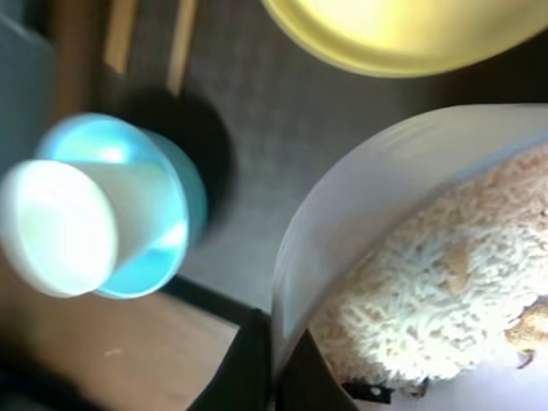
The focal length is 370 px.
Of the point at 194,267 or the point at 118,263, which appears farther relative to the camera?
the point at 194,267

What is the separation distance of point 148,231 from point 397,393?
15.1 centimetres

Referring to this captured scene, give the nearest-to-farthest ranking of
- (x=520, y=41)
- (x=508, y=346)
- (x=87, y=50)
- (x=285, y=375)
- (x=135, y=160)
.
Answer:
(x=285, y=375) < (x=508, y=346) < (x=520, y=41) < (x=135, y=160) < (x=87, y=50)

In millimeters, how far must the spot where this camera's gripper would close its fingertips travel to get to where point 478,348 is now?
80

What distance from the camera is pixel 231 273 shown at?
273 mm

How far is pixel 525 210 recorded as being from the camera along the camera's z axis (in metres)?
0.115

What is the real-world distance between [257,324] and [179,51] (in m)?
0.221

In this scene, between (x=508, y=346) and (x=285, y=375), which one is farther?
(x=508, y=346)

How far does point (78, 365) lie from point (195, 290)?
6.75 inches

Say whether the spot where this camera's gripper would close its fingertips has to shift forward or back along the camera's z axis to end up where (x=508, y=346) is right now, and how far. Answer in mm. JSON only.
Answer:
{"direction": "forward", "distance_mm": 30}

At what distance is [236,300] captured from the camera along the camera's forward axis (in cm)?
27.5

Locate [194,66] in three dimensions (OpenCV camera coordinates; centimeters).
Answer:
(-5.4, -9.4, 24.9)

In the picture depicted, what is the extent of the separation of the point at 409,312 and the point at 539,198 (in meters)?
0.052

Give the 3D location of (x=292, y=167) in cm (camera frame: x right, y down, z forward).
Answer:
(1.2, -2.5, 24.0)

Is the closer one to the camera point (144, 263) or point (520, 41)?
point (520, 41)

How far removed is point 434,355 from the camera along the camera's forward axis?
126 mm

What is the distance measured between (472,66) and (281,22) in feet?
0.348

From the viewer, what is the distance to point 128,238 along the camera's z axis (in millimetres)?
197

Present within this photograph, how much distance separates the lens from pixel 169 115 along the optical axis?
262 mm

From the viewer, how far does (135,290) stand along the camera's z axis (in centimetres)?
24.0

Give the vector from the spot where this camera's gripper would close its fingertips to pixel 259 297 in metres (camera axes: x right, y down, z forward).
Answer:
(-0.008, 0.032, 0.173)

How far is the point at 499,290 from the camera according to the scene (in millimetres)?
124

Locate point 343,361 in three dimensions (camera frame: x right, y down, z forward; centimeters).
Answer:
(2.3, 5.1, 12.2)

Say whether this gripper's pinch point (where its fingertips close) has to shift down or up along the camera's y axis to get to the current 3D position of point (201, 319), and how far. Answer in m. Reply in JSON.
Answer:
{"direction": "down", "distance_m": 0.056}

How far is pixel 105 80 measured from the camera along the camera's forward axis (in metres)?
0.275

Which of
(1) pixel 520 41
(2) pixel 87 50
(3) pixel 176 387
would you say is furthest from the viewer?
(3) pixel 176 387

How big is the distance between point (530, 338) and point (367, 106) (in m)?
0.143
